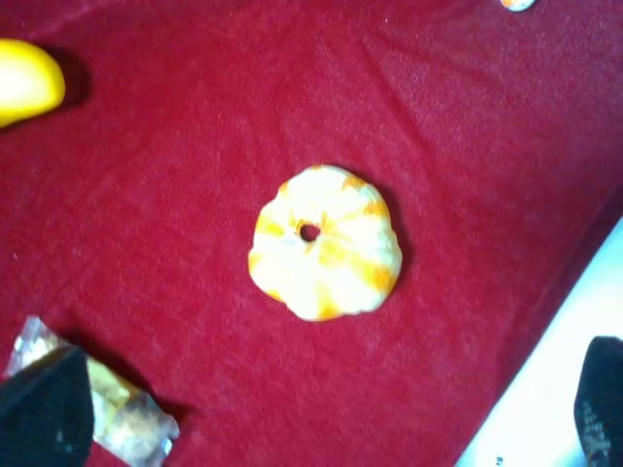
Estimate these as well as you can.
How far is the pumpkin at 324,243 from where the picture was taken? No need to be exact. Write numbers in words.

sixteen inches

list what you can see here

A small white and orange pumpkin, part of a yellow object, a shiny clear-and-gold wrapped item, a red cloth, a white surface at the lower right and dark gripper tips.

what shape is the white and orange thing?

It's round with a lobed edge and a small hole in the middle.

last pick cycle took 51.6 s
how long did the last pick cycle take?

The last pick cycle took 51.6 s.

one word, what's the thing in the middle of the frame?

Pumpkin

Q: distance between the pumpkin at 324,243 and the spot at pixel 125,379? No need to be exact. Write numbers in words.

seven inches

